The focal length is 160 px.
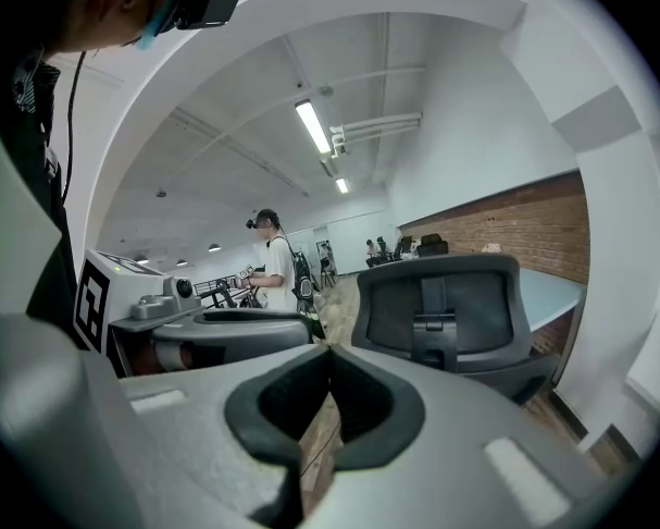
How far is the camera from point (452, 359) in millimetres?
167

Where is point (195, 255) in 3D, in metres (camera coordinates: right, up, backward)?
(-5.513, 0.380, -5.651)

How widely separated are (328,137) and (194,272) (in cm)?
717.0

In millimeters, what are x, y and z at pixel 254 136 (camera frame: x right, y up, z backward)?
(-1315, 2244, -2321)

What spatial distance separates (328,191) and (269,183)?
2.326 m

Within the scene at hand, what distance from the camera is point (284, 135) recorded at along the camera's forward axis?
2537 mm

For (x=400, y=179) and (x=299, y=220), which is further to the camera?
(x=299, y=220)

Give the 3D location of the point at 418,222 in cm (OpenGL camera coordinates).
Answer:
(212.3, 101.1, -364.2)

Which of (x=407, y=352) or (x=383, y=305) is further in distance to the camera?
(x=383, y=305)

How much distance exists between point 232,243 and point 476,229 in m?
6.799

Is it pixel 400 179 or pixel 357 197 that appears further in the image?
pixel 357 197

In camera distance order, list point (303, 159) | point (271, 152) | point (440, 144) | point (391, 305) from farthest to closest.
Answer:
point (303, 159) > point (271, 152) > point (440, 144) > point (391, 305)

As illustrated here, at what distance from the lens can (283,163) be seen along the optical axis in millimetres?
3526

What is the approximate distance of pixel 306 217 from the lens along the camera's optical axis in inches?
242.14

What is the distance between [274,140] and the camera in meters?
2.615

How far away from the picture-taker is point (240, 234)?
5.581m

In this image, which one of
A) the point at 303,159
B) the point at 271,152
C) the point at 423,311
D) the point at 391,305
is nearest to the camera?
the point at 423,311

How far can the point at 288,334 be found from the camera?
0.336ft

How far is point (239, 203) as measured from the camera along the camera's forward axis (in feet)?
16.418

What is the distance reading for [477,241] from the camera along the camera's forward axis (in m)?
1.596

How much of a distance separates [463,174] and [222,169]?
4340 millimetres

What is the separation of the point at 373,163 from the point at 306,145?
77.72 inches

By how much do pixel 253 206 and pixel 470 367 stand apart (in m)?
6.501
